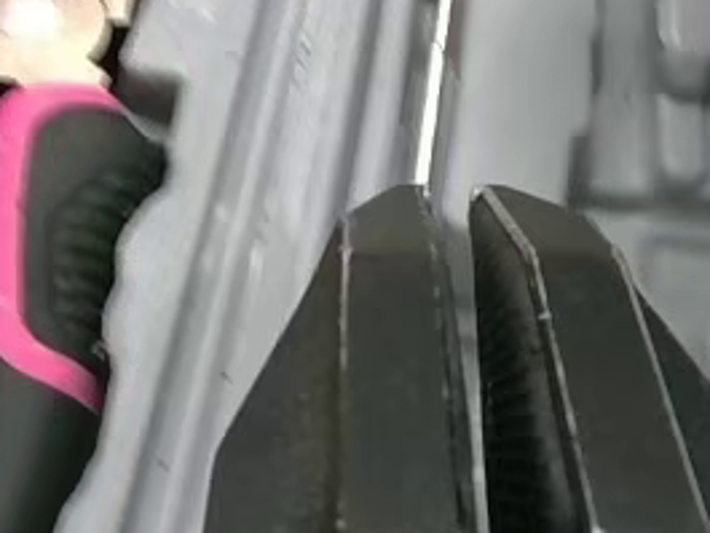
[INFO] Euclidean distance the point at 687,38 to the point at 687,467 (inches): 4.3
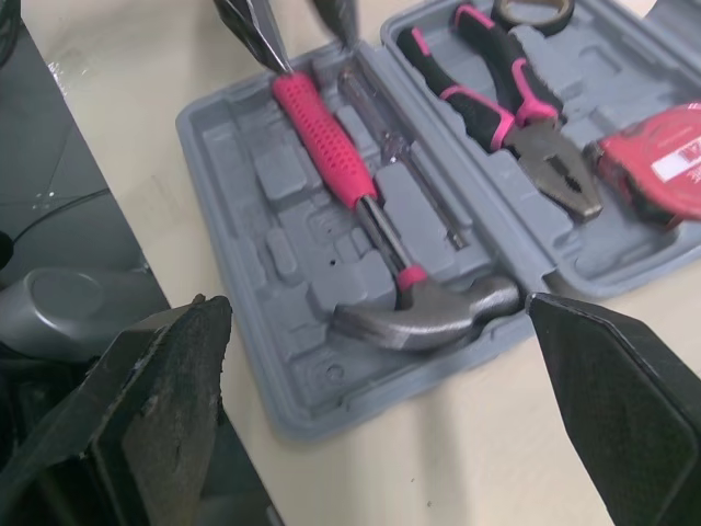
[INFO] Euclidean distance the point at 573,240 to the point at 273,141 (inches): 6.6
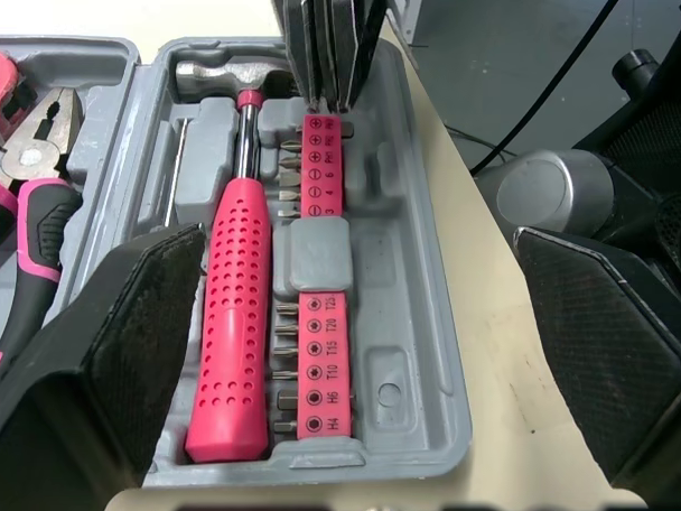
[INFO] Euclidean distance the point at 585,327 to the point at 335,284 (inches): 3.4
